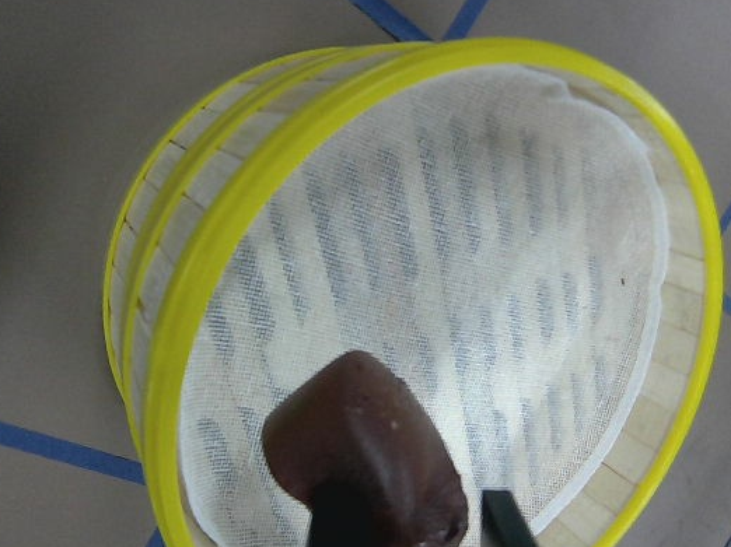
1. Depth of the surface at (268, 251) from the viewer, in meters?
~0.206 m
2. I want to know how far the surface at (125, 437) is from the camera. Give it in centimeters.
~29.4 cm
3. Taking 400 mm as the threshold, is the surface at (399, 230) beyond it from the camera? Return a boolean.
false
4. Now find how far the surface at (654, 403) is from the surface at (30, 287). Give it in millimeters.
~268 mm
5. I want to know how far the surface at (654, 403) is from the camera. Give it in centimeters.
~28.2 cm
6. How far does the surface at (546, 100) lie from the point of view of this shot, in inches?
~8.7 in
